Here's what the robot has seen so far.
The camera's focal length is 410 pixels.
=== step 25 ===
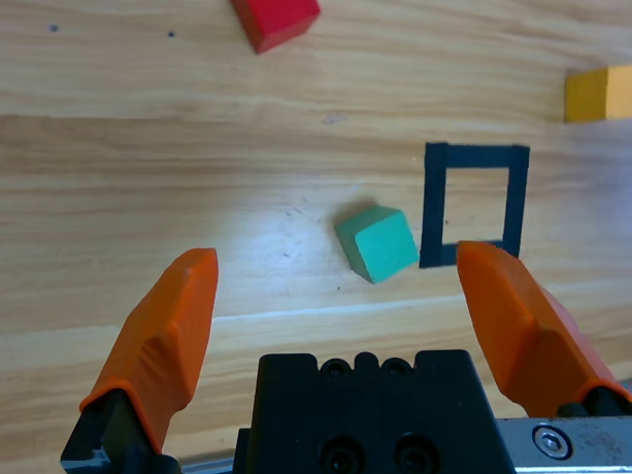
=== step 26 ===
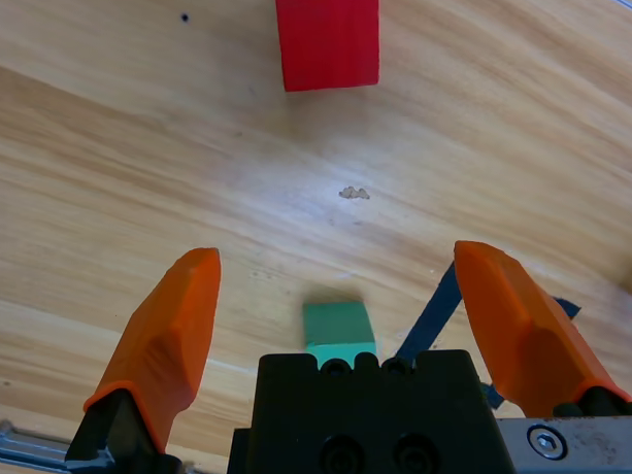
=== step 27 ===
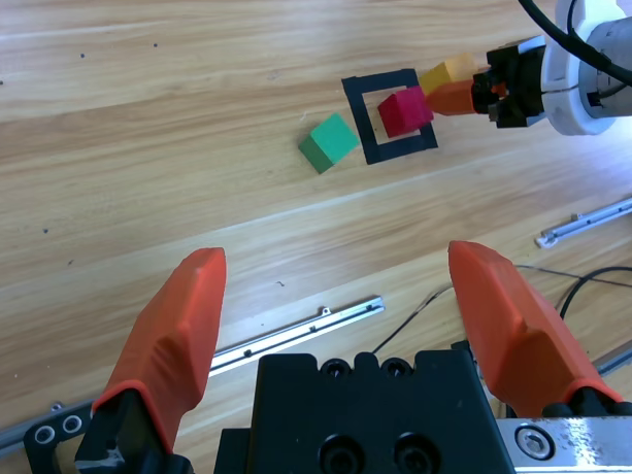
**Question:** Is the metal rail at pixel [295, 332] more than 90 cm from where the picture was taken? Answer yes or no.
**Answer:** no

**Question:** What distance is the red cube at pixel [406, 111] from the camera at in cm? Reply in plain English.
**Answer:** About 43.6 cm.

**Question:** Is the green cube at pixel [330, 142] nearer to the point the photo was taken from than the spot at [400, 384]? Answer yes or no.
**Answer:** no

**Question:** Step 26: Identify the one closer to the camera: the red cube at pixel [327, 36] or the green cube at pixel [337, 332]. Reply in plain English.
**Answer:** The red cube, by the look of it.

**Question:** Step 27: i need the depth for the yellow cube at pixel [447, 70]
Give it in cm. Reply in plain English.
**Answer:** Around 37.9 cm.

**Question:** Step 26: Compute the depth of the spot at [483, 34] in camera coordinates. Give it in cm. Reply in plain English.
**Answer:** It's 19.9 cm away.

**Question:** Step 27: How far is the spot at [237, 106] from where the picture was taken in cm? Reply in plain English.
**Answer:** Roughly 41.9 cm.

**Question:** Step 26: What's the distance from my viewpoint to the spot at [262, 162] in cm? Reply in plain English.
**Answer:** The camera is 22.0 cm from the spot at [262, 162].

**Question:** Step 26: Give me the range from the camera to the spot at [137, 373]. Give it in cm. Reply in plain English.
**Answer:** I'd estimate 8.4 cm.

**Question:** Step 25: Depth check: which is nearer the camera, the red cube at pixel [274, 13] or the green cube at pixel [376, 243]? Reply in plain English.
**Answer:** The red cube is closer to the camera.

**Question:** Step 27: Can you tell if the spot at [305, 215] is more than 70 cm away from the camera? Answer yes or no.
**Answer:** no

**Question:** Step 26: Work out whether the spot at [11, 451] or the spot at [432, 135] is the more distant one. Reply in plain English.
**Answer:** The spot at [11, 451], I'd say.

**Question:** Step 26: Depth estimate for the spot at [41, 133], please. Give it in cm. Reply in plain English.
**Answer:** I'd estimate 20.7 cm.

